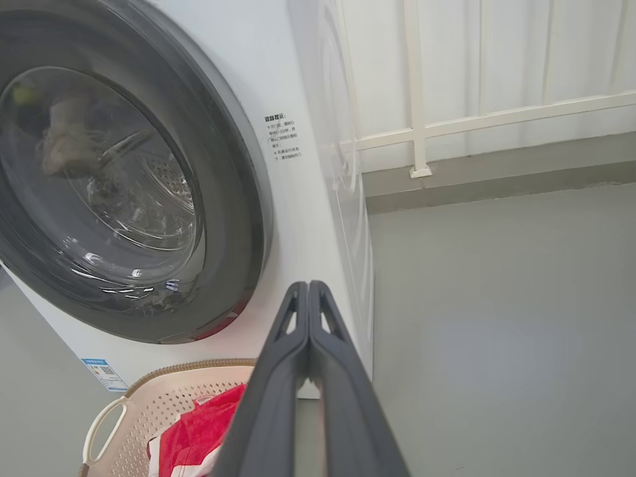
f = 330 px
Q1. What's the 3D distance point (134,47) to point (178,65)?
A1. It comes to 4.2 centimetres.

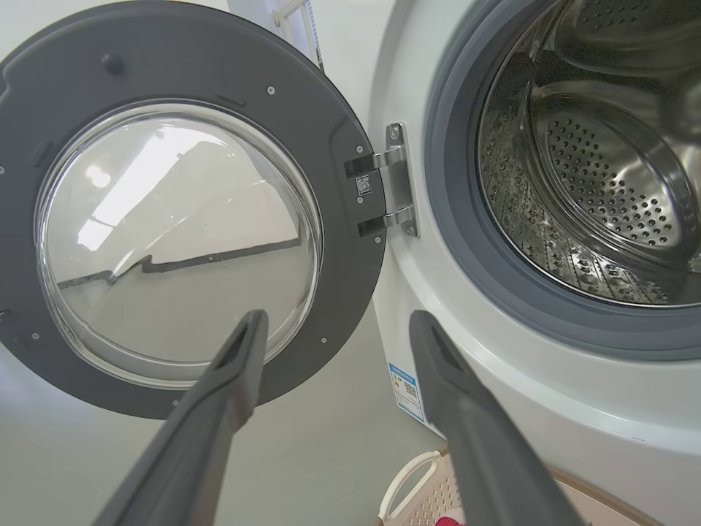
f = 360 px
Q2. What's the 3D distance point (116,373) to point (166,36)?
A2. It comes to 32.8 centimetres.

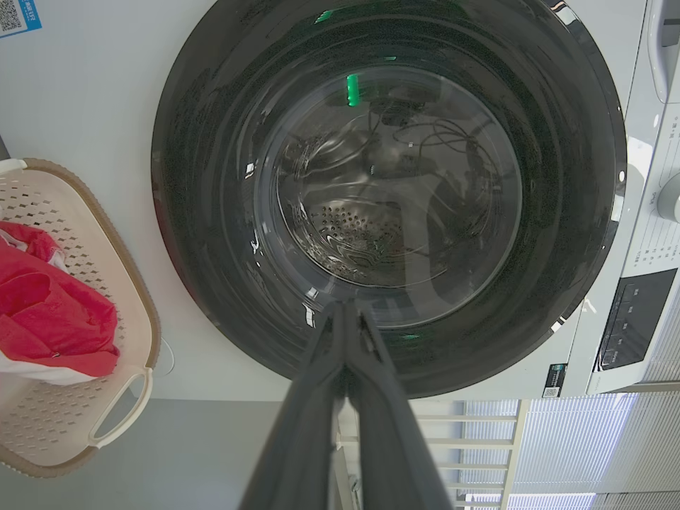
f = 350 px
Q3. What's the 3D distance point (122,310) to point (338,237)?
A3. It comes to 28.9 centimetres.

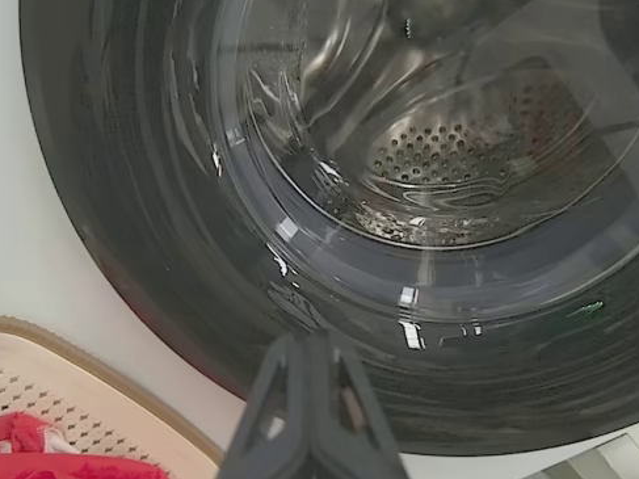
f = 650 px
Q4. What's the 3D distance point (522,143) to point (37,369)?
A4. It comes to 35.7 centimetres.

